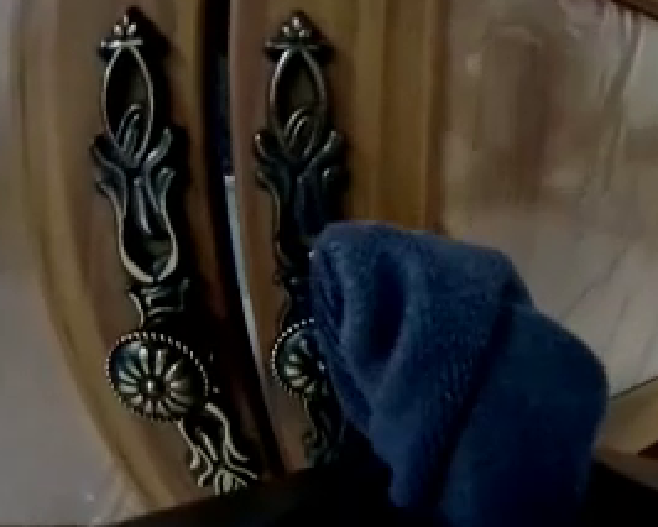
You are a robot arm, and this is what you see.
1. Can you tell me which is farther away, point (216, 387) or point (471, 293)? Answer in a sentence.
It's point (216, 387).
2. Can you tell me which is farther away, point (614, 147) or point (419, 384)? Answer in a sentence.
It's point (614, 147).
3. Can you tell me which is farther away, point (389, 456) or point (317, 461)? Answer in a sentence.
It's point (317, 461).
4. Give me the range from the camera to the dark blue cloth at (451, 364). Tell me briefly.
2.7 in from the camera.
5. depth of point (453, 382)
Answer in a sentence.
Point (453, 382) sits about 2.6 in away.
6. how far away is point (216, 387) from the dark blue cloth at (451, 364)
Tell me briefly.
2.4 in or so.
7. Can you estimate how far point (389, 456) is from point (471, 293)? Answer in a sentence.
The distance is about 1.5 in.
